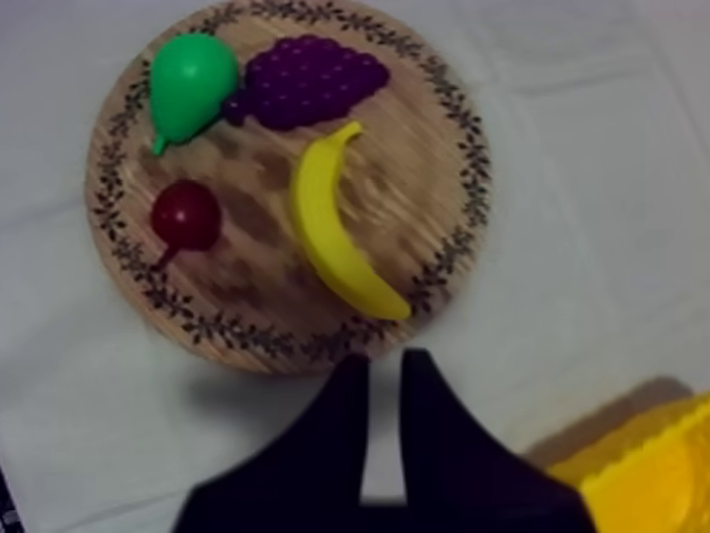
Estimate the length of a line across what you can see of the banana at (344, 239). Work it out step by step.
Real size ~ 12.4 cm
Endpoints: (318, 139), (364, 313)
Apparent size = sqrt((364 - 318)**2 + (313 - 139)**2) = 180 px
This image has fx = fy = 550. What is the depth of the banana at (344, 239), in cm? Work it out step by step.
Distance = focal length * real size / apparent size = 550 * 12.4 / 180 = 37.9 cm
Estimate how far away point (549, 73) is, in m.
0.46
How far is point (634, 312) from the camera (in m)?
0.44
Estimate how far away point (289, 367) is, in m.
0.36
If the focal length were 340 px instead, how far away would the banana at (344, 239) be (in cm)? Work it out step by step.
Distance = focal length * real size / apparent size = 340 * 12.4 / 180 = 23.4 cm
